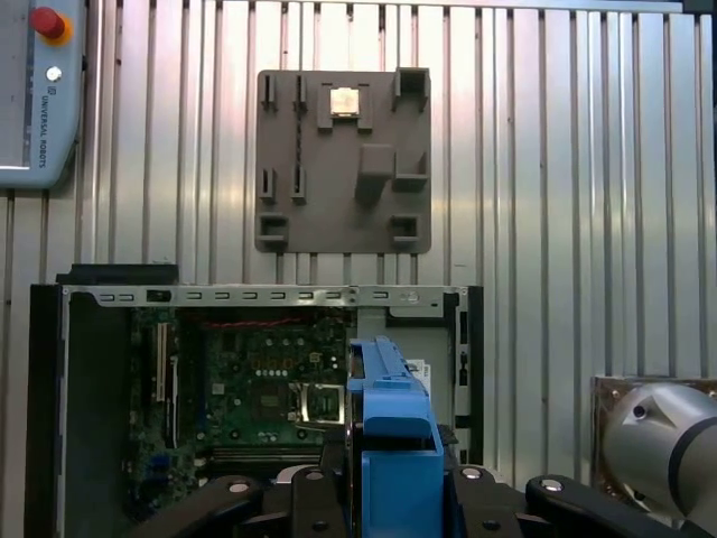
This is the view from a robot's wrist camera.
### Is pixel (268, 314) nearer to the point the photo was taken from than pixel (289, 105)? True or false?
True.

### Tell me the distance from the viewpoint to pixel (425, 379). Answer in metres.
The distance between the lens and pixel (425, 379) is 0.369 m.

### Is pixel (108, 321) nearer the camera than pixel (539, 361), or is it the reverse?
Of pixel (108, 321) and pixel (539, 361), the one in front from the camera's view is pixel (108, 321).

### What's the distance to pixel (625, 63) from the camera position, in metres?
Seen from the camera, pixel (625, 63) lies at a depth of 0.551 m.

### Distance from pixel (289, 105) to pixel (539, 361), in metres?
The straight-line distance between pixel (539, 361) and pixel (289, 105) is 0.428 m.

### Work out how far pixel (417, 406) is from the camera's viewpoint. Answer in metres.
Pixel (417, 406) appears at a camera distance of 0.126 m.

